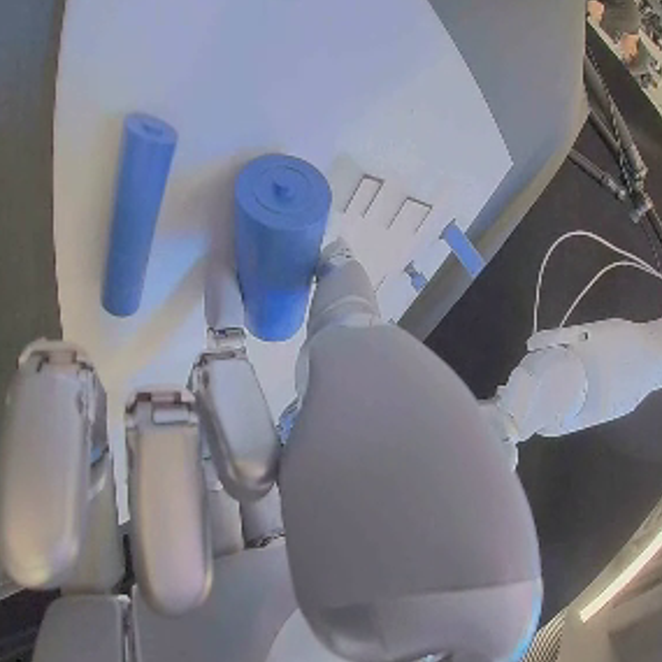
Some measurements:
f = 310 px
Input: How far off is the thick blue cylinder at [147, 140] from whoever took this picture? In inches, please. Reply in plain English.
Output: The camera's distance to the thick blue cylinder at [147, 140] comes out to 2.5 inches.
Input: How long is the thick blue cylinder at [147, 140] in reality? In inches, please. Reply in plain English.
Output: Physically, the thick blue cylinder at [147, 140] is about 1.9 inches in length.
